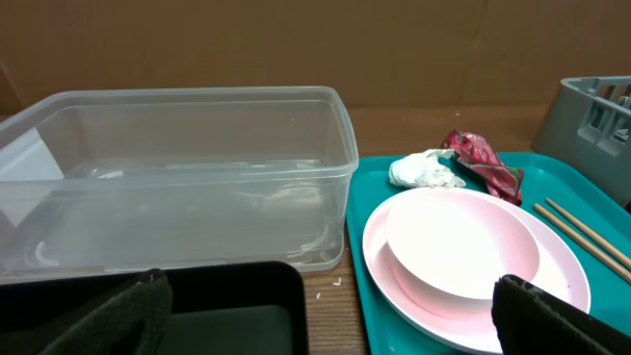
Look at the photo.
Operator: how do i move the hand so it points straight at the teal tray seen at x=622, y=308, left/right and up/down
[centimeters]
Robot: Right: 23.7 centimetres, down: 15.1 centimetres
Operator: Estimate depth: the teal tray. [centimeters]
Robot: Approximately 27.4 centimetres
